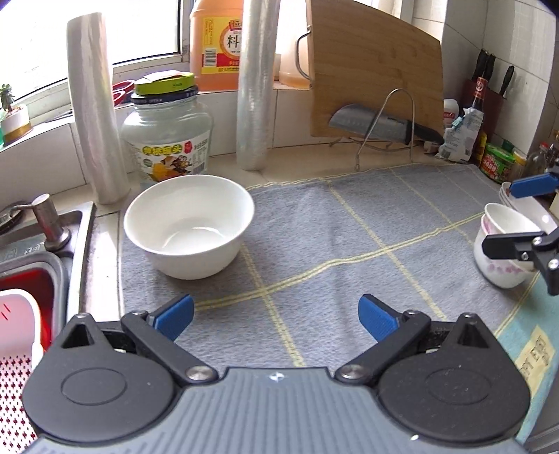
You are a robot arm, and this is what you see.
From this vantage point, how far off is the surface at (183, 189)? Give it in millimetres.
Its depth is about 243 mm.

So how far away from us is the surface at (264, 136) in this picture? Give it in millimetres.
That's 348 mm.

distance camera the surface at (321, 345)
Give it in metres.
I'd say 0.181 m.

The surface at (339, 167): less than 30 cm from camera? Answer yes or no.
No.

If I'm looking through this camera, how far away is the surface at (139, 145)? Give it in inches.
About 9.5 in from the camera.

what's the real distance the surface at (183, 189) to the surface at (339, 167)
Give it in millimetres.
It's about 262 mm.

